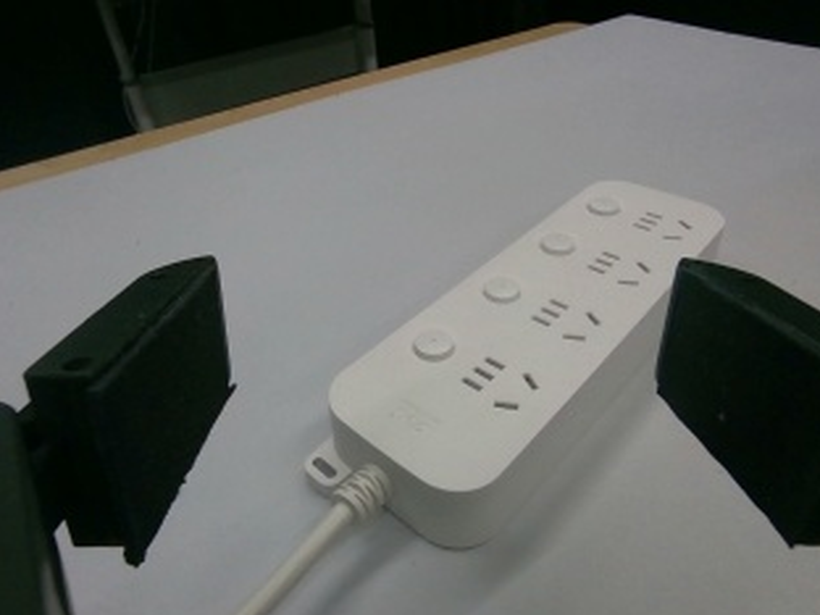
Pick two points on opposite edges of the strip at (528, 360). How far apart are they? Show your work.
True size ~ 7.4 cm
Endpoints: (459, 283), (588, 426)
Apparent size = sqrt((588 - 459)**2 + (426 - 283)**2) = 193 px
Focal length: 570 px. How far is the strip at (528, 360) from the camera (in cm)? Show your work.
Distance = focal length * true size / apparent size = 570 * 7.4 / 193 = 21.9 cm
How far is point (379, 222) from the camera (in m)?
0.34
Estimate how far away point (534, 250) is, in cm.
24.9
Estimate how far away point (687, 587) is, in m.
0.16
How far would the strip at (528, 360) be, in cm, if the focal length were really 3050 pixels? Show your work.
Distance = focal length * true size / apparent size = 3050 * 7.4 / 193 = 116.9 cm
